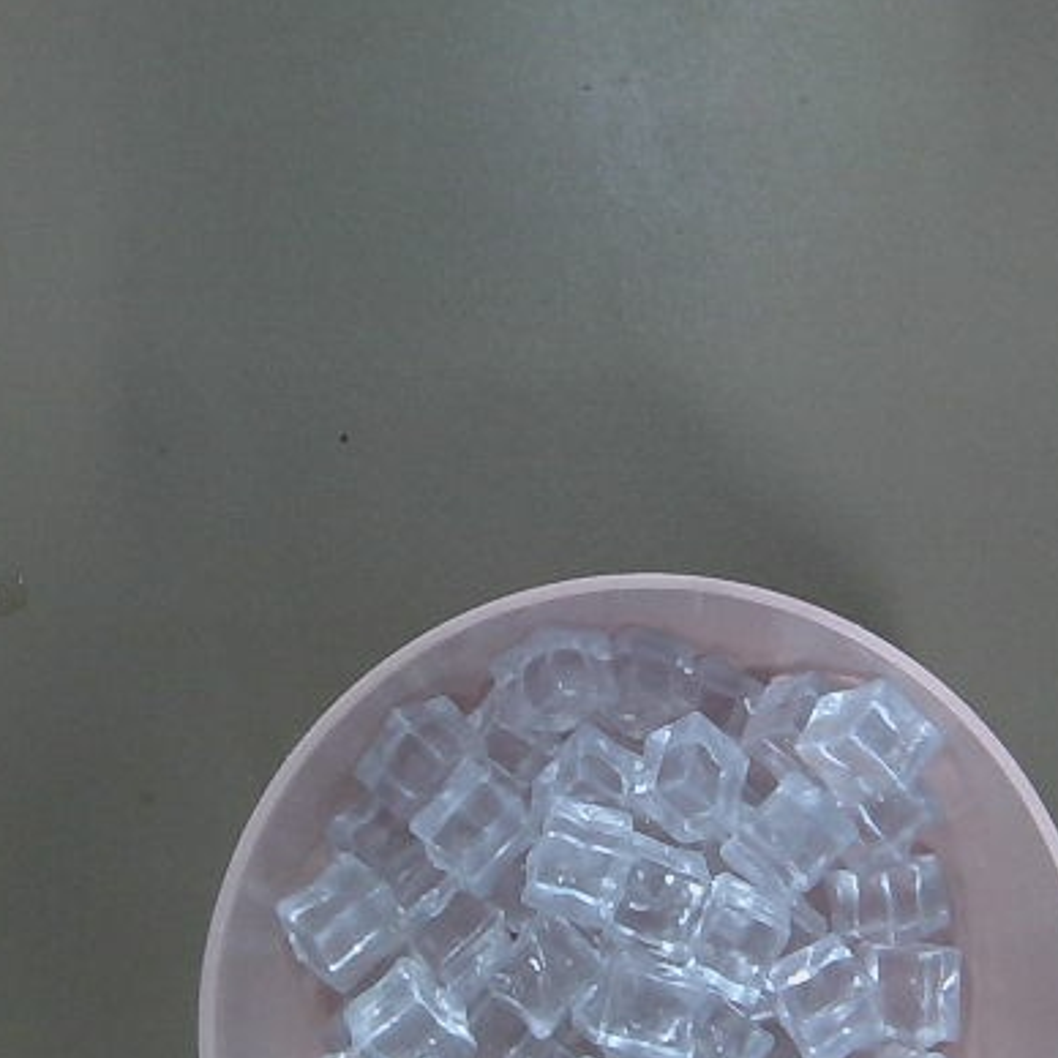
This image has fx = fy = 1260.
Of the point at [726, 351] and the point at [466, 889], the point at [466, 889] is higher.
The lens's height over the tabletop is 37.9 centimetres.
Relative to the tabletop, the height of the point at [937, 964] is 4.8 centimetres.
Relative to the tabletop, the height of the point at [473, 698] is 5.2 centimetres.
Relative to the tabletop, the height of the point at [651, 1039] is 7.9 centimetres.
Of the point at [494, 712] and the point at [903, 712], the point at [494, 712] is lower.
